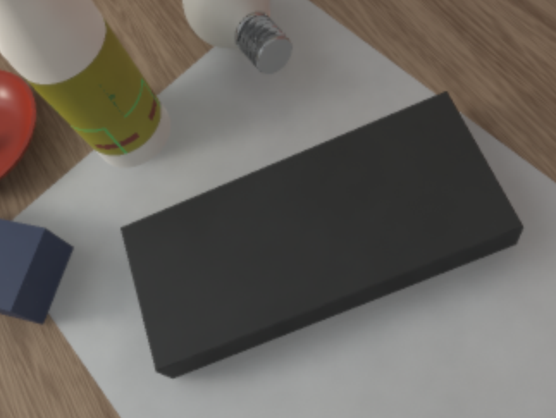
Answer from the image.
> What's the camera's distance to the bottle near (62,47)?
29 cm
> Find the distance between the bulb near (234,9) and the camera.
35 cm
> What's the distance to the box near (315,236) from the camera position?
30 cm
> Which of the point at (334,64) and the point at (245,303) is at the front, depth-wise?
the point at (245,303)
> Depth estimate for the point at (333,159), please.
32 cm
> Is the point at (78,325) nearer to the camera than the point at (16,117), or the other way round?
the point at (78,325)
> How far into the scene is the point at (446,159), counting from the camera?
30 cm
> What's the range from the camera to the point at (439,408)?
27 cm
